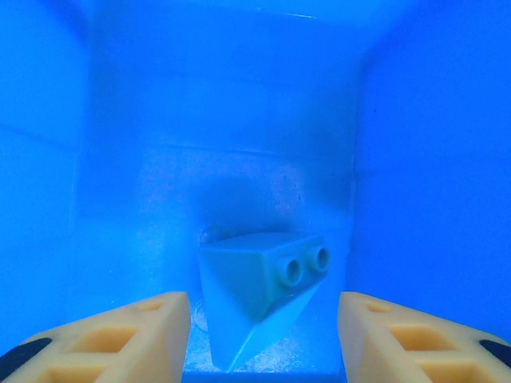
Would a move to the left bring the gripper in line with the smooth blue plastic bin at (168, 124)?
yes
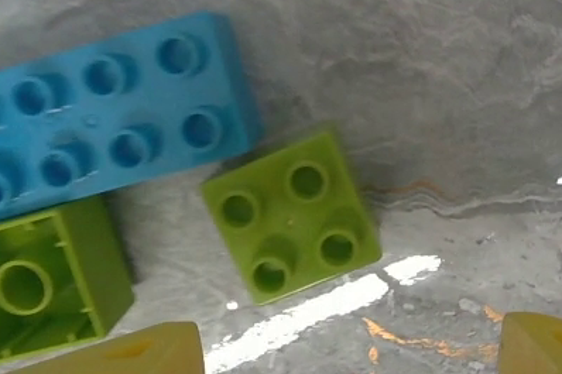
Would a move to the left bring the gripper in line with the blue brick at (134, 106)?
yes
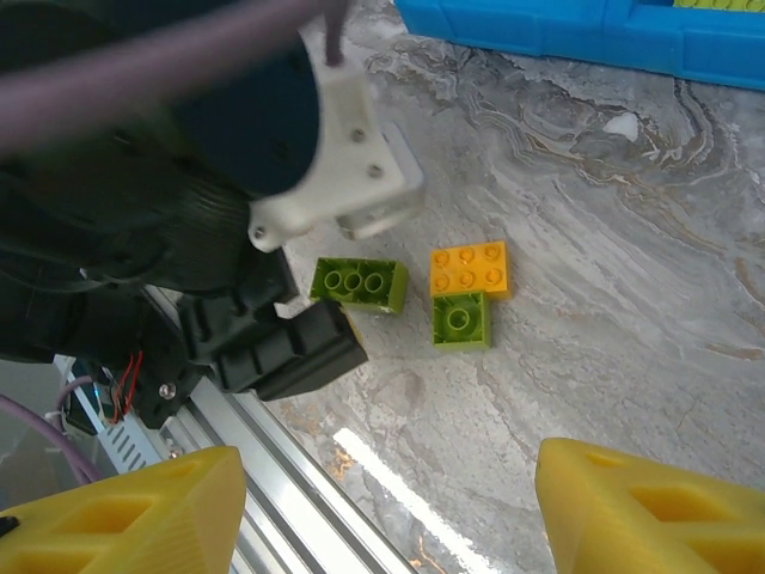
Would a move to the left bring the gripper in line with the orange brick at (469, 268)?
no
